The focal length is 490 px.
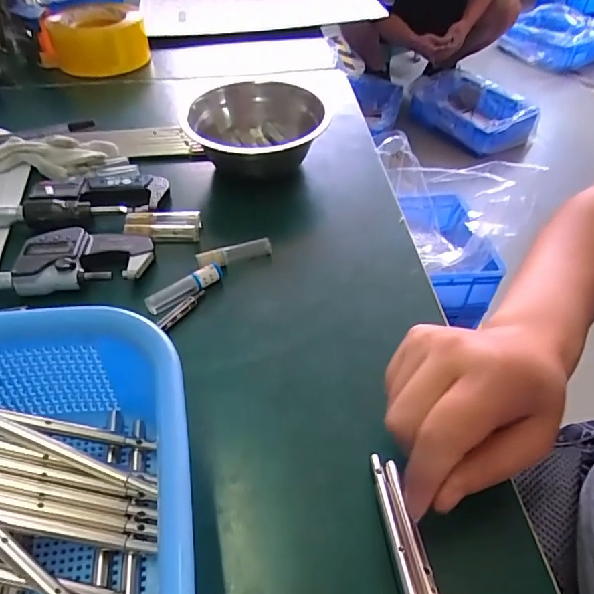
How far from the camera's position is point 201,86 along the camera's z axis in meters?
0.60

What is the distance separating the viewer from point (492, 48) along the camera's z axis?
83.37 inches

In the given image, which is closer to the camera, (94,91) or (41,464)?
(41,464)

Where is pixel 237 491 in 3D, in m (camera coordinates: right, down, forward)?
(-0.032, 0.103, 0.252)

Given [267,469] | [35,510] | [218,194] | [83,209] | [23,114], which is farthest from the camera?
[23,114]

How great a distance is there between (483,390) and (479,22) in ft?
6.02

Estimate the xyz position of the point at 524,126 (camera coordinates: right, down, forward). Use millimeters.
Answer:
(745, -555, 1707)

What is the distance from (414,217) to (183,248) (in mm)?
866

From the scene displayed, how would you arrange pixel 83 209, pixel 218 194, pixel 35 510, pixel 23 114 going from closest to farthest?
pixel 35 510, pixel 83 209, pixel 218 194, pixel 23 114

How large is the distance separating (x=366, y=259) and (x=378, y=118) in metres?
1.68

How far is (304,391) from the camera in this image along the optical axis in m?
0.31

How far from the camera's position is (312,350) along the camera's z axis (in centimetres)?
33.8

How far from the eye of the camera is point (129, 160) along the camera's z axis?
0.45m

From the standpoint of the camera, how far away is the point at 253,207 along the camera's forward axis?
43.5cm

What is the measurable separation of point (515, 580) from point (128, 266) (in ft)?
1.06

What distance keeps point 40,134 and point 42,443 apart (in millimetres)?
335

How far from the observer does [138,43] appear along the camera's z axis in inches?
23.55

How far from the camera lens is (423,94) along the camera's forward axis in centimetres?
192.3

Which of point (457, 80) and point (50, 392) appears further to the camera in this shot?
point (457, 80)

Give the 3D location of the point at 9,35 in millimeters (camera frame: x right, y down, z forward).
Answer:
(-339, -305, 592)

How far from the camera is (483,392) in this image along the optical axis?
0.670 feet

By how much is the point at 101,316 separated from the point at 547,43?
232.5cm

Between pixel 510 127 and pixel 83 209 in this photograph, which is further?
pixel 510 127
